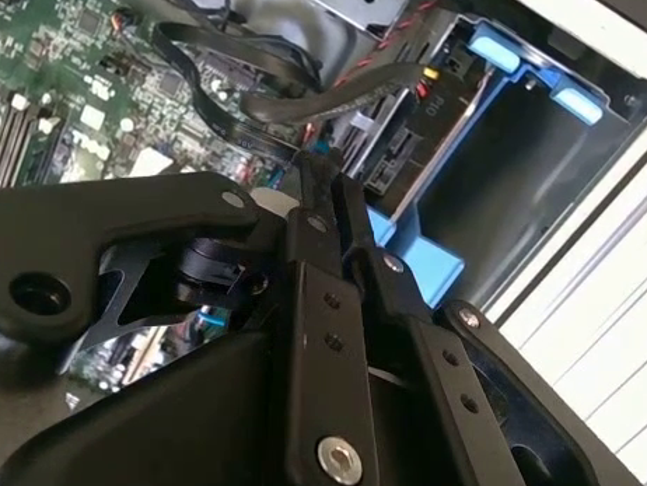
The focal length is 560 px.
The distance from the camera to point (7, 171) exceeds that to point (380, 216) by 5.6 in.
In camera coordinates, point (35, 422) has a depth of 2.6 in.
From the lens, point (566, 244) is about 7.6 in away.
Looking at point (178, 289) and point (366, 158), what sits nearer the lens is point (178, 289).
